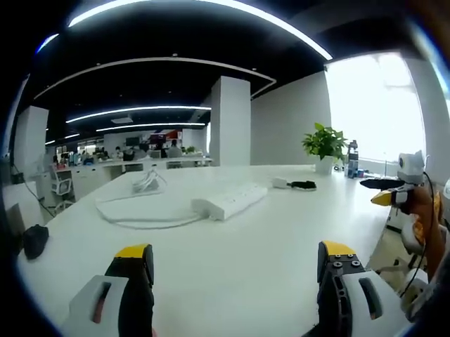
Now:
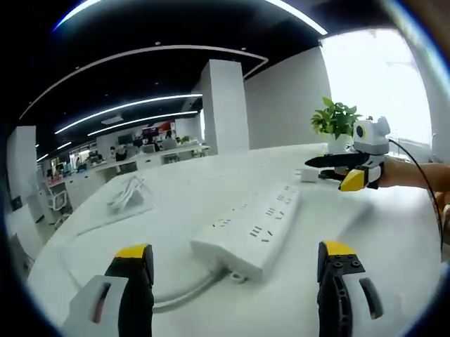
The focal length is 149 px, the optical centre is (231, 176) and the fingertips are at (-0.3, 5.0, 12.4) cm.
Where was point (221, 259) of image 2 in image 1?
[205, 209]
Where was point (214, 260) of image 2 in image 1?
[201, 210]
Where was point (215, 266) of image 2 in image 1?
[202, 212]
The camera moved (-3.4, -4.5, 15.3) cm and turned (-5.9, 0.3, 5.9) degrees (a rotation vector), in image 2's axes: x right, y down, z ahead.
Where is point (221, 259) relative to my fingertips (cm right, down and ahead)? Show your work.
Same point in image 1: (205, 209)
Lens distortion: too large to triangulate
Depth ≈ 13.2 cm
Right of the camera ≈ -1.1 cm
Down from the camera ≈ 8.3 cm
Offset = (right, down, depth) - fingertips = (-1.1, 8.3, 13.2) - (-0.3, 5.0, 12.4) = (-0.8, 3.3, 0.8) cm
Is that point where the fingertips would close? no
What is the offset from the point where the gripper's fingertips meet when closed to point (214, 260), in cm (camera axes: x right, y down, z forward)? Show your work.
Same point in image 1: (201, 210)
Lens distortion: too large to triangulate
Depth ≈ 13.7 cm
Right of the camera ≈ -1.9 cm
Down from the camera ≈ 8.7 cm
Offset = (right, down, depth) - fingertips = (-1.9, 8.7, 13.7) - (-0.3, 5.0, 12.4) = (-1.6, 3.7, 1.3) cm
Is that point where the fingertips would close? no
